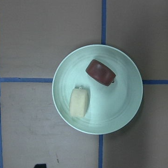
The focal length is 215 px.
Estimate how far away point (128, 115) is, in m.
0.484
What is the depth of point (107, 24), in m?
0.478
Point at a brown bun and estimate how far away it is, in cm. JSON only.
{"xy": [100, 72], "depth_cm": 44.9}
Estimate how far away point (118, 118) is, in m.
0.494
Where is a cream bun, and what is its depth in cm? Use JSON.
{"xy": [78, 102], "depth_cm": 45.8}
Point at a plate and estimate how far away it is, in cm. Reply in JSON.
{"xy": [121, 107], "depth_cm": 49.8}
